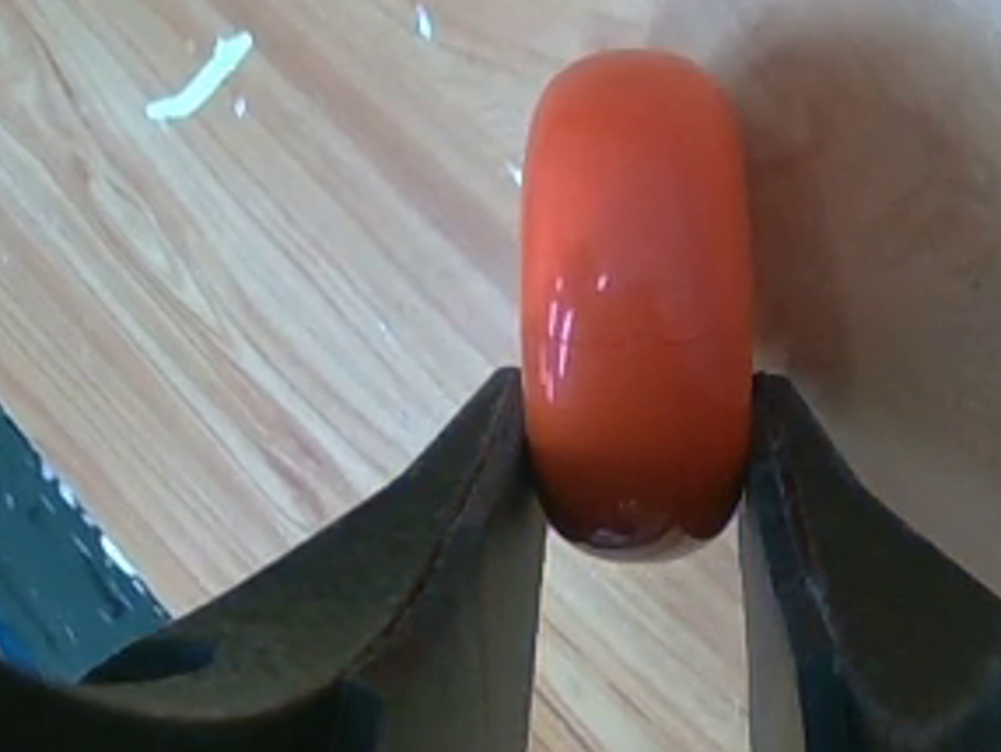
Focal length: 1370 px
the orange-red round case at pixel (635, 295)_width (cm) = 2.0
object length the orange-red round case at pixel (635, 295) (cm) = 4.5
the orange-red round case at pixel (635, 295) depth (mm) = 112
